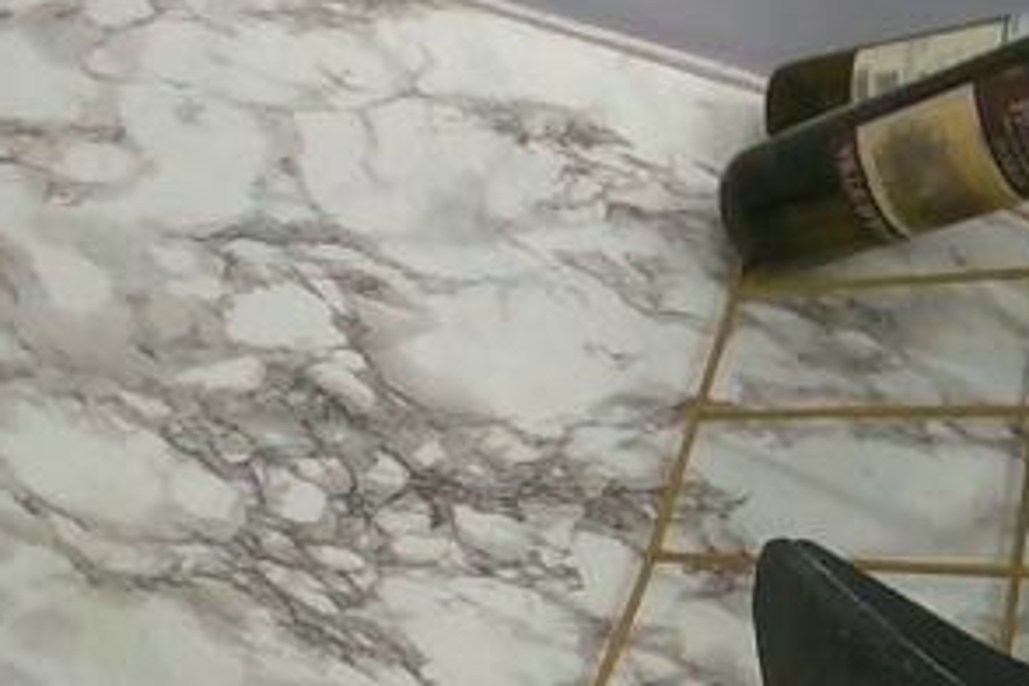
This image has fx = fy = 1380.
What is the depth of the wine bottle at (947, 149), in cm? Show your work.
Actual size ≈ 6.7 cm
Opposite edges: (924, 82), (970, 214)
Size in the image = sqrt((970 - 924)^2 + (214 - 82)^2) = 140 px
Depth = focal length * actual size / size in the image = 1380 * 6.7 / 140 = 66.0 cm
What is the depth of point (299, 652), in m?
0.59
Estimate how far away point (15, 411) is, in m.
0.62
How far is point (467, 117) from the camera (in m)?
0.77
